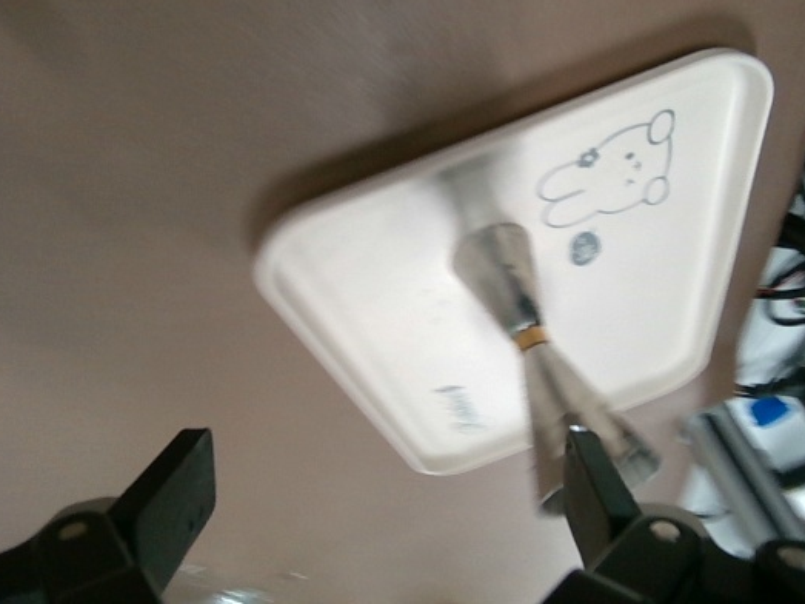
(1) Need depth of the cup at column 496, row 270 from the camera.
a: 27.3 centimeters b: 8.3 centimeters c: 15.0 centimeters
Solution: a
(2) With depth held fixed, what translation aligns the gripper with the tray at column 374, row 313 (centimetres)?
Solution: Left 1.6 centimeters and up 1.5 centimeters.
(3) Is the cup at column 496, row 270 rightward of where the gripper currently is?
a: No b: Yes
Solution: b
(4) From where this photo was taken, how far away is the tray at column 374, row 313?
a: 29.6 centimeters b: 15.4 centimeters
Solution: a
